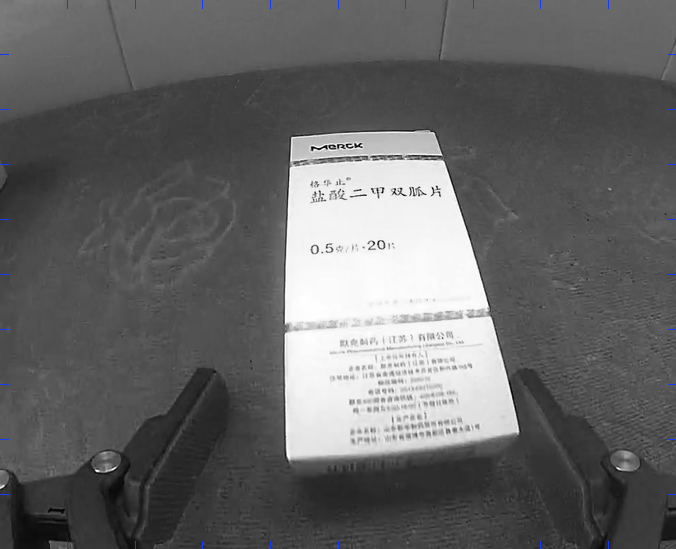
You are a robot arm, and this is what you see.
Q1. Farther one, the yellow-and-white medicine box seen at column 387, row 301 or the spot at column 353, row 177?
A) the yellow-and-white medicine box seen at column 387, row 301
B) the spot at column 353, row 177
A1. B

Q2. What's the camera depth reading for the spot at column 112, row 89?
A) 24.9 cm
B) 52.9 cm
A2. A

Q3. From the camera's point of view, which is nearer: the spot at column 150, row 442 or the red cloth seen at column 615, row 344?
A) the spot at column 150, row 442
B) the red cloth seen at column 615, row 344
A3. A

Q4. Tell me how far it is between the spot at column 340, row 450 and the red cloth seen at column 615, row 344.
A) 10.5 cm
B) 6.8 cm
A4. A

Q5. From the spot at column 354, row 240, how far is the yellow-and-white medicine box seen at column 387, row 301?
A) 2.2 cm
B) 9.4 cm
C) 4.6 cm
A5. A

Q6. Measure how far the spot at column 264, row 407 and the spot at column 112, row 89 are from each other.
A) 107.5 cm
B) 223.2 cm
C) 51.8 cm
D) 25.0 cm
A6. D

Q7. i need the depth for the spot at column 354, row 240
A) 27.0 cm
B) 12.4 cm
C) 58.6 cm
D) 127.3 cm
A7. B

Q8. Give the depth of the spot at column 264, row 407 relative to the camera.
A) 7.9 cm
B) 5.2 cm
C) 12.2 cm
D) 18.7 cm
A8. C

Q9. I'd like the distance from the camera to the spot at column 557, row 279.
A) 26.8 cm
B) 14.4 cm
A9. B

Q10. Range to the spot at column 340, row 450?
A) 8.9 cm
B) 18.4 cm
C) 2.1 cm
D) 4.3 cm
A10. A

